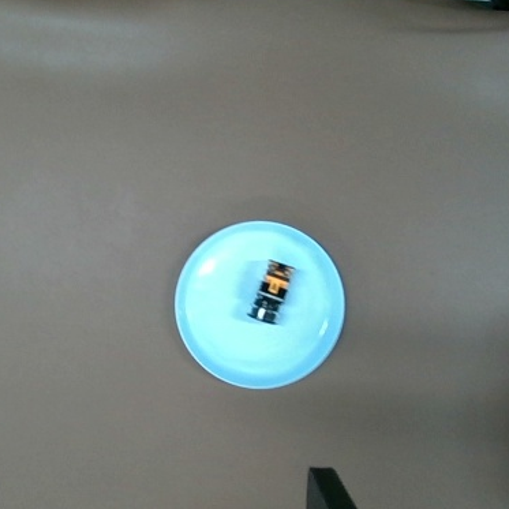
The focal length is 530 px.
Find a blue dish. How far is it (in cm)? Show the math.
Position in the image: (242, 351)
Endpoints: (175, 304), (344, 304)
Apparent span = 344 − 175 = 169 px
Physical span ≈ 18.7 cm
Distance from the camera = focal length × physical span ÷ apparent span = 530 × 18.7 ÷ 169 = 58.6 cm
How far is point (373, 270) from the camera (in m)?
0.593
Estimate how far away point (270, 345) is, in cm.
59.5
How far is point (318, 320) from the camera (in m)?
0.588
